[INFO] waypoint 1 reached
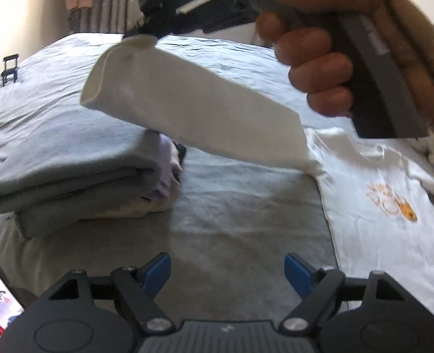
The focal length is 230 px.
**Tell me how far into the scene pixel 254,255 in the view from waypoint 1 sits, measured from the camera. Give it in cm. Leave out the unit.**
22.8

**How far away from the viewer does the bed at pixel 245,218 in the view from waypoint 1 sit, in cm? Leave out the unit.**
26.4

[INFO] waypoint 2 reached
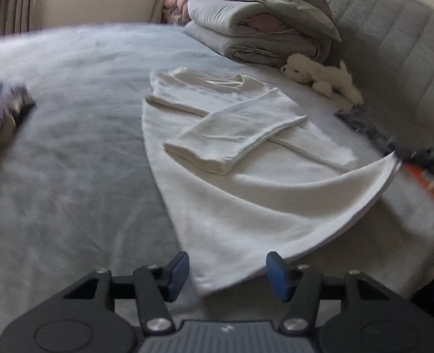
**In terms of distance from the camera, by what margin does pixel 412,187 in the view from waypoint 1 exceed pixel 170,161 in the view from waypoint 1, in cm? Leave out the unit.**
16.8

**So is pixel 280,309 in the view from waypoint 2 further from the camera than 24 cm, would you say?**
no

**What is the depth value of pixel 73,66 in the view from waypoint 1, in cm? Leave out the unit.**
63.9

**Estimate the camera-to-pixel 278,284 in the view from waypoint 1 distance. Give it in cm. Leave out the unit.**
20.5

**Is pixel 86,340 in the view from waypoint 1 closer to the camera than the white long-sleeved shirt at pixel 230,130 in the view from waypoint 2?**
yes

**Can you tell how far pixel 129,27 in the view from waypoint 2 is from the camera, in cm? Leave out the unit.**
112.1

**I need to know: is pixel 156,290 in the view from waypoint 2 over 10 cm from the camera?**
no

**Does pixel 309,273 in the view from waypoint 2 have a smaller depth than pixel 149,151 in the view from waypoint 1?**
yes

